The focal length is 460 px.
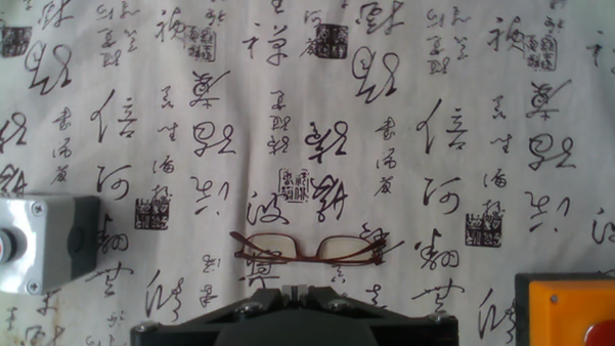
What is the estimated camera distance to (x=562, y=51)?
1.358 feet

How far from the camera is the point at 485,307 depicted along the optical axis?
0.415m

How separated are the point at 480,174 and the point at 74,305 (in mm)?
393

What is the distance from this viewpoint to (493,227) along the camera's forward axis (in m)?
0.416

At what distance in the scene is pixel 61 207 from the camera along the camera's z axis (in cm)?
37.2

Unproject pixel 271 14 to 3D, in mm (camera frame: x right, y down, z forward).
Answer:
(-33, -146, 425)

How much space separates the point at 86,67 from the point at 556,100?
43.0 centimetres

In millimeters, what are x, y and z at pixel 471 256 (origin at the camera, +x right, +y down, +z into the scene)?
(146, 74, 417)

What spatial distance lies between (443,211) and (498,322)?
0.109 meters

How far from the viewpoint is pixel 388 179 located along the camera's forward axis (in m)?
0.421

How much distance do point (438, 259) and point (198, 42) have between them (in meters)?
0.295

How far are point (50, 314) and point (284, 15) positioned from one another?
1.163 feet

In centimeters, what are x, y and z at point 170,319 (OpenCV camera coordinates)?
(-12.7, 13.6, 43.0)

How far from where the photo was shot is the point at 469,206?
0.417 m

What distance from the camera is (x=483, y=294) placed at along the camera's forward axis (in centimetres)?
41.6

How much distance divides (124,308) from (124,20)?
268 millimetres

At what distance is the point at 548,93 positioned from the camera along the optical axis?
0.415 m

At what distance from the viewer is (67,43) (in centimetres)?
43.3
